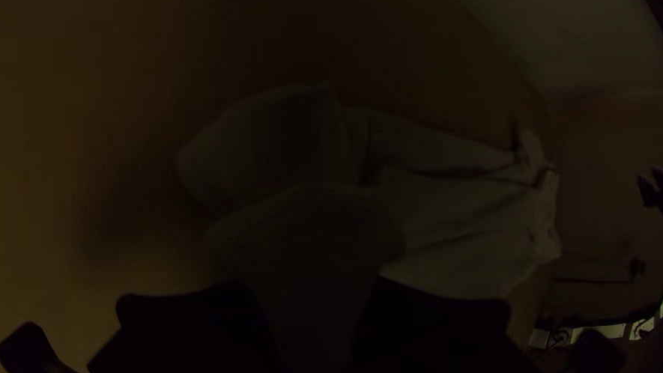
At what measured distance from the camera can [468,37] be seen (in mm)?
267

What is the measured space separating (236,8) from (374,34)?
0.317 ft

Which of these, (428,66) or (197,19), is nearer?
(197,19)

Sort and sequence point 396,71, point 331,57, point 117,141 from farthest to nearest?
point 396,71 → point 331,57 → point 117,141

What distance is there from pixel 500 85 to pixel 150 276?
1.448ft

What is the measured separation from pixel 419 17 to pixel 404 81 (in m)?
0.097

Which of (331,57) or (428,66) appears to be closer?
(331,57)

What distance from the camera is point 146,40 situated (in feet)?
0.272

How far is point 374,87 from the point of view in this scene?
152mm

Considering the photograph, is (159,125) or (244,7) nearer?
(159,125)

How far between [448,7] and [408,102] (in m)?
0.221

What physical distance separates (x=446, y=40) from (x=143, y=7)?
10.50 inches

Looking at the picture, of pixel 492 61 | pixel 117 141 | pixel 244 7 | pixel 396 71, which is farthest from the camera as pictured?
pixel 492 61

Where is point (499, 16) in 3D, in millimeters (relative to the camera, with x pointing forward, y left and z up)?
(334, -327, 327)

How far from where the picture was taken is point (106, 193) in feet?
0.240

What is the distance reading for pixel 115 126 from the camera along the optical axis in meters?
0.077

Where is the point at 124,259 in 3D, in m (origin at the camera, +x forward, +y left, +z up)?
(0.075, 0.081, -0.028)

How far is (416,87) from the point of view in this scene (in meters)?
0.177

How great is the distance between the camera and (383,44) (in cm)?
16.3

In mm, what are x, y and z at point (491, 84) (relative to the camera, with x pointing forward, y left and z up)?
(281, -218, 139)

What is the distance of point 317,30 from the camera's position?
0.134m

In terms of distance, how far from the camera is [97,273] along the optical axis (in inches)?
2.60

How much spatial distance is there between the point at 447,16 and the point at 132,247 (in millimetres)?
358
